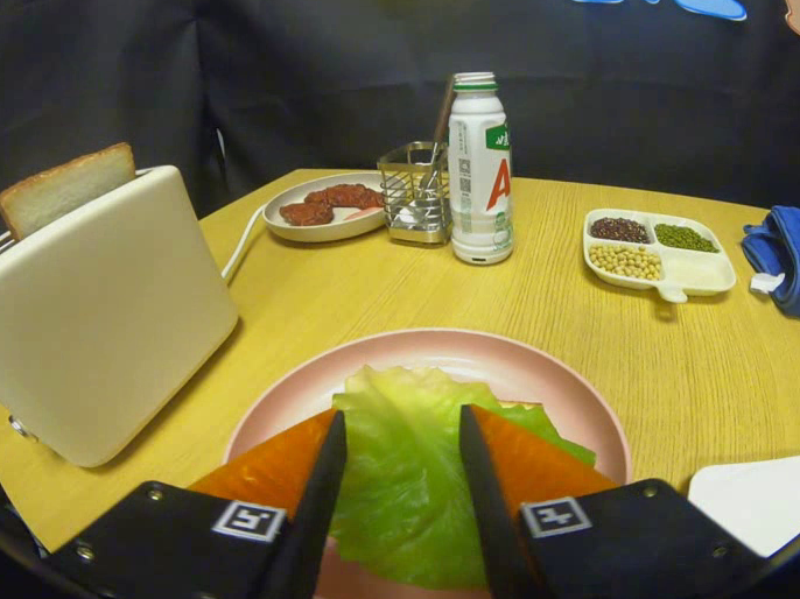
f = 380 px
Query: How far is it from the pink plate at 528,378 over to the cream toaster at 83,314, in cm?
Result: 27.0 cm.
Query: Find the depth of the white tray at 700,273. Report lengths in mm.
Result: 283 mm.
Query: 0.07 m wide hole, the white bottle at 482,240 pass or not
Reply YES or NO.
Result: YES.
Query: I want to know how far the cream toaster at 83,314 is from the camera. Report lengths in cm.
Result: 16.1 cm.
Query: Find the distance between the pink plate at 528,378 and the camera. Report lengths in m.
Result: 0.210 m.
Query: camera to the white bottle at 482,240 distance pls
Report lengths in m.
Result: 0.351 m.
